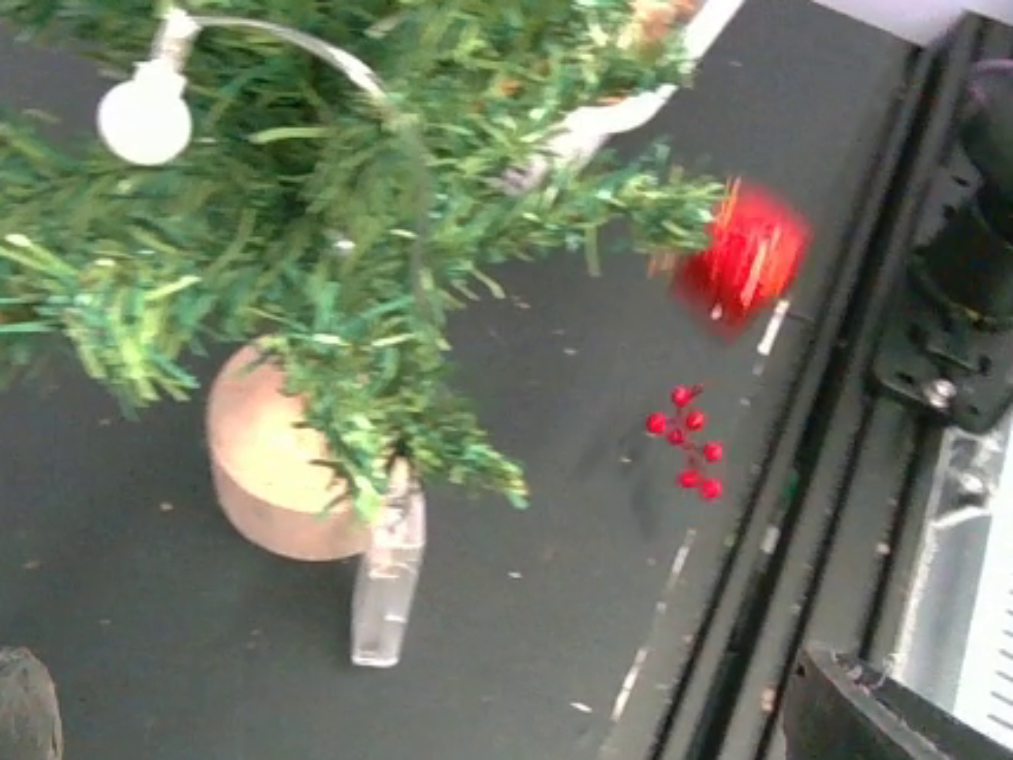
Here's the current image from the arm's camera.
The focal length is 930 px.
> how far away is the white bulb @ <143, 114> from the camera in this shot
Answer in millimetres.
172 millimetres
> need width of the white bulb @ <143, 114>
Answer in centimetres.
1.7 centimetres
